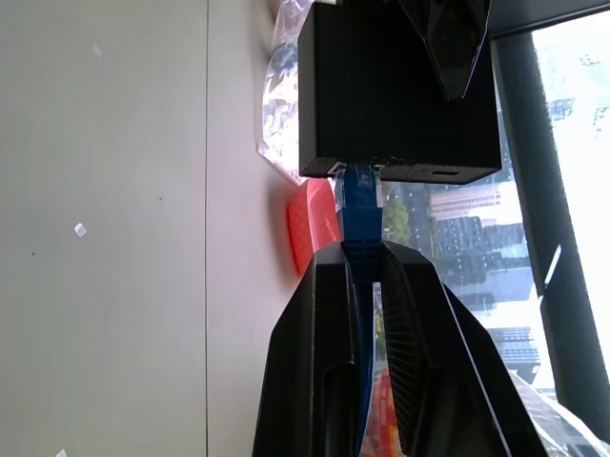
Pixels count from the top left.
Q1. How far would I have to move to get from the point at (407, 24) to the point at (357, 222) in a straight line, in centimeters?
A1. 5.4 cm

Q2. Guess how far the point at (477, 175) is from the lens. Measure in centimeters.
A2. 11.1 cm

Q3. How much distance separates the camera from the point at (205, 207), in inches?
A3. 12.4 in

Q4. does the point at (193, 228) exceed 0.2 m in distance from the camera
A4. Yes

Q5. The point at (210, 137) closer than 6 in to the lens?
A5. No

